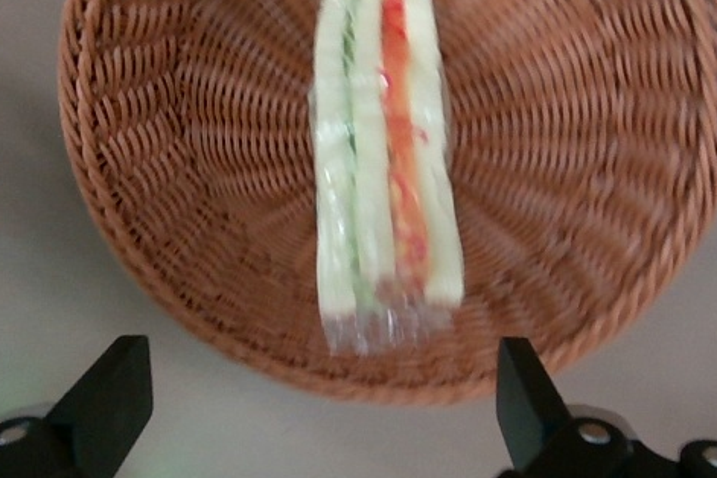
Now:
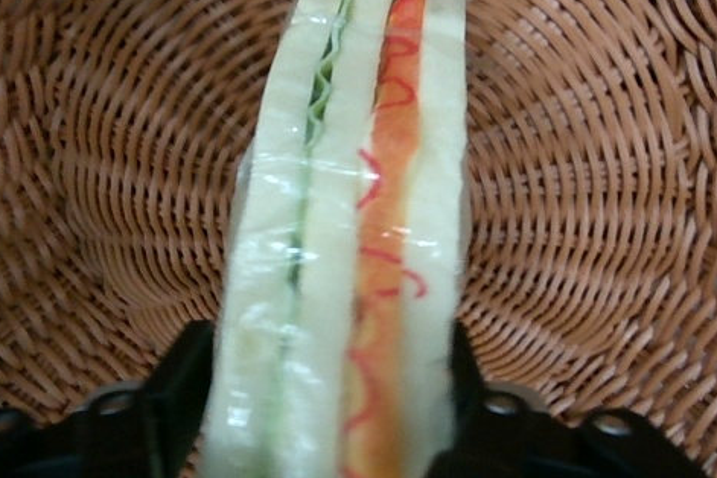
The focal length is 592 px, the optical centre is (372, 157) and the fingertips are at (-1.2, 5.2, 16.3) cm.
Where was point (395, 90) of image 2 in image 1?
[392, 34]
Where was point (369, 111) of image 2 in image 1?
[378, 48]
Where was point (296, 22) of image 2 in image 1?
[326, 8]
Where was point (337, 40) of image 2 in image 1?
[353, 13]
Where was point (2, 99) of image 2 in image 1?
[152, 95]
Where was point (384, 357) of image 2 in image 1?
[406, 176]
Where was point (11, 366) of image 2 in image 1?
[183, 270]
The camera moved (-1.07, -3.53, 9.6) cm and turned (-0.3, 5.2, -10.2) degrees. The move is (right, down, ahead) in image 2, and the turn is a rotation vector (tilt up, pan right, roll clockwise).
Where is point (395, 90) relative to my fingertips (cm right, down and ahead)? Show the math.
Same point in image 1: (392, 34)
Lens distortion: small
With the camera's turn undone = (392, 34) rotated by (0.3, -5.2, 10.2) degrees = (360, 32)
Disparity in y = 32 - 90 = -58 px
Pixels from centre = 32 - 157 = -125 px
Depth = (focal length * move down - pixels from centre * move ahead) / disparity = (592 * (-3.53) - (-125) * 9.6) / (-58) = (-2089.76 - (-1200)) / (-58) = -889.76 / (-58) = 15.3 cm
Right of the camera = (x - centre x) * depth / focal length = (395 - 372) * 15.3 / 592 = 0.6 cm
Down from the camera = (y - centre y) * depth / focal length = (90 - 157) * 15.3 / 592 = -1.7 cm
From the fingertips = (right, down, depth) - fingertips = (0.6, -1.7, 15.3) - (-1.2, 5.2, 16.3) = (1.8, -6.9, -1.0) cm
Between the fingers? no
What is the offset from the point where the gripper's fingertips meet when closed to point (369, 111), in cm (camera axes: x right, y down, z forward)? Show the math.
Same point in image 1: (378, 48)
Lens distortion: small
With the camera's turn undone = (378, 48) rotated by (0.3, -5.2, 10.2) degrees = (344, 43)
Disparity in y = 43 - 111 = -68 px
Pixels from centre = 43 - 157 = -114 px
Depth = (focal length * move down - pixels from centre * move ahead) / disparity = (592 * (-3.53) - (-114) * 9.6) / (-68) = (-2089.76 - (-1094.4)) / (-68) = -995.36 / (-68) = 14.6 cm
Right of the camera = (x - centre x) * depth / focal length = (369 - 372) * 14.6 / 592 = -0.1 cm
Down from the camera = (y - centre y) * depth / focal length = (111 - 157) * 14.6 / 592 = -1.1 cm
From the fingertips = (right, down, depth) - fingertips = (-0.1, -1.1, 14.6) - (-1.2, 5.2, 16.3) = (1.1, -6.3, -1.7) cm
Between the fingers? no
